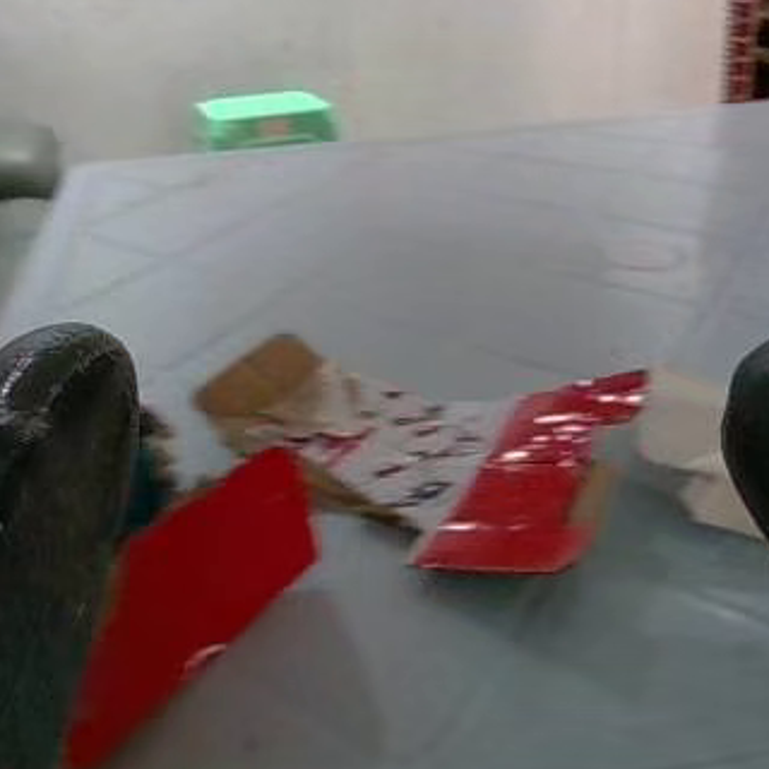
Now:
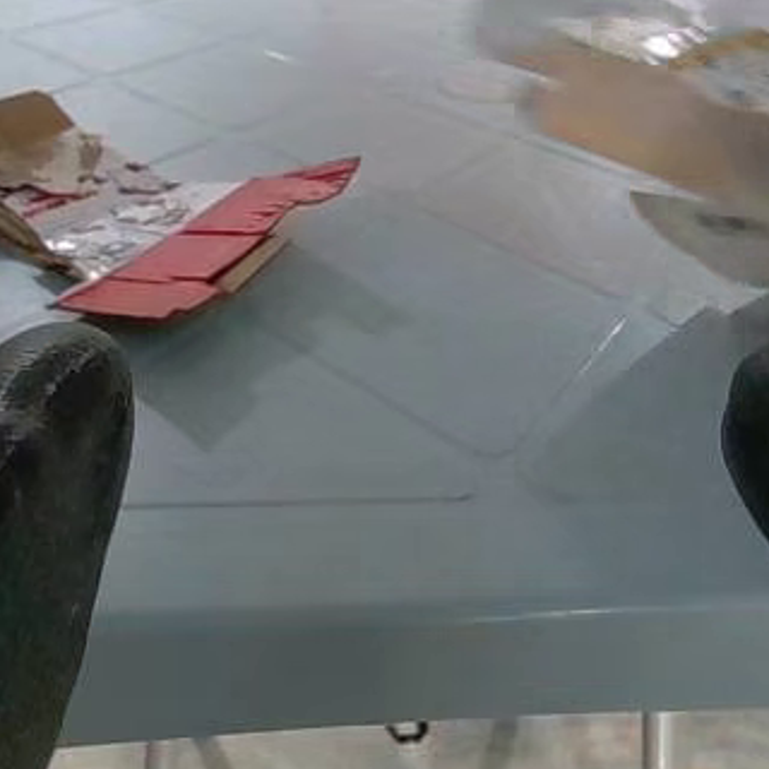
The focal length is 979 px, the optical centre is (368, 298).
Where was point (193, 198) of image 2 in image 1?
[473, 423]
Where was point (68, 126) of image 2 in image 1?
[320, 362]
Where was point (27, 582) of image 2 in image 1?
on the gripper
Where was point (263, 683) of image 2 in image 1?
out of view
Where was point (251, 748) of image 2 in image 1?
out of view
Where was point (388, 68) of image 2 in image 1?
[541, 245]
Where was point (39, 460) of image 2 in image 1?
on the gripper
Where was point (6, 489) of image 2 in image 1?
on the gripper
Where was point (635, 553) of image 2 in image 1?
out of view
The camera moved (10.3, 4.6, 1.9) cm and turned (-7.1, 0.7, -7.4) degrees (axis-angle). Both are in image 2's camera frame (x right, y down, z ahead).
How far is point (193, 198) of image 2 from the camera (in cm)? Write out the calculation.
Match in image 1: (473, 423)
Lens distortion: small
With the camera's turn undone = (473, 423) rotated by (7.1, -0.7, 7.4) degrees = (451, 313)
Parallax in x = 451 − 193 = 258 px
Pixels from centre = 451 − 368 = 83 px
Depth = (focal length × move right − pixels from centre × move ahead) / parallax = (979 × 10.3 − 83 × 1.9) / 258 = (10083.7 − 157.7) / 258 = 9926 / 258 = 38.5 cm
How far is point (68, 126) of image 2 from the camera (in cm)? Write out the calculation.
Match in image 1: (320, 362)
Lens distortion: small
With the camera's turn undone = (320, 362) rotated by (7.1, -0.7, 7.4) degrees = (308, 233)
Parallax in x = 308 − 68 = 240 px
Pixels from centre = 308 − 368 = -60 px
Depth = (focal length × move right − pixels from centre × move ahead) / parallax = (979 × 10.3 − (-60) × 1.9) / 240 = (10083.7 − (-114)) / 240 = 10197.7 / 240 = 42.5 cm
